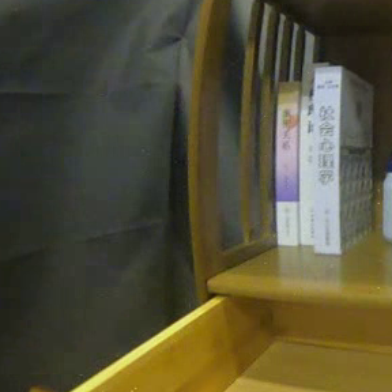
**Which of the two, the surface at (183,274) or the wooden drawer at (154,372), is further from the camera? Tell me briefly.**
The surface at (183,274) is further away.

**How far is it from the surface at (198,221) over to the wooden drawer at (154,372)? Tell me briefly.**
Approximately 16.6 centimetres.

**What is the depth value of the surface at (351,132)? Tell me briefly.**
It's 51.8 centimetres away.

**checking depth order, the surface at (162,273) or the surface at (198,221) nearer the camera? Tell me briefly.**
Looks like the surface at (198,221).

